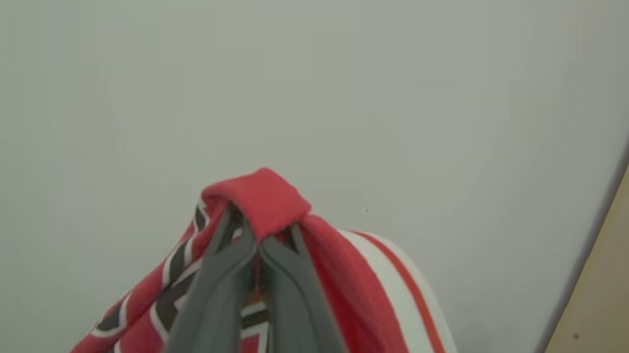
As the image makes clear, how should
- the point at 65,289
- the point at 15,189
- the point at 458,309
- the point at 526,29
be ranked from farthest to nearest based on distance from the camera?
the point at 458,309 → the point at 526,29 → the point at 65,289 → the point at 15,189

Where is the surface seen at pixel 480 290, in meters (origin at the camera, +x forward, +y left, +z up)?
(0.719, -0.295, -0.204)

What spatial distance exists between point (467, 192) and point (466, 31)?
9.47 inches

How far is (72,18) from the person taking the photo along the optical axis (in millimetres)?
316

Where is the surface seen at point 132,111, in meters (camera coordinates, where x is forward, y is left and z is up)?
(0.363, 0.185, 0.067)

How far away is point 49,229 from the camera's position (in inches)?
14.00

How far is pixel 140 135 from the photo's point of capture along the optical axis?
373 millimetres

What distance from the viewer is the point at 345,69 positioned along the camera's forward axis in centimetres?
46.3

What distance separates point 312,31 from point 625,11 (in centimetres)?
60.4

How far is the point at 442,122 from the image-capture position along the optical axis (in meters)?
0.557

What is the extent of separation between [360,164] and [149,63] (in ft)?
0.949

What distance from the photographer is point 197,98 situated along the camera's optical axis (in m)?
0.390

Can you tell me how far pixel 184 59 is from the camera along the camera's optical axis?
1.225 feet

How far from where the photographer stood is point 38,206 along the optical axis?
344 millimetres

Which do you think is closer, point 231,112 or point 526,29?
point 231,112

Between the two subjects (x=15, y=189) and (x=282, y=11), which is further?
(x=282, y=11)

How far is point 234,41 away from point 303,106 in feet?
0.366

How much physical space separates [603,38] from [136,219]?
0.789 m

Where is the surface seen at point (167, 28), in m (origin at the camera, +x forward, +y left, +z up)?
(0.357, 0.145, 0.147)

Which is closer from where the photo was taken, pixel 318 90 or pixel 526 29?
pixel 318 90

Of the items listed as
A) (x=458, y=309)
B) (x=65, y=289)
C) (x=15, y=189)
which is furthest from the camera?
(x=458, y=309)

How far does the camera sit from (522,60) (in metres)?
0.594

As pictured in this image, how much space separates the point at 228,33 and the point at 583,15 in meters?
0.572
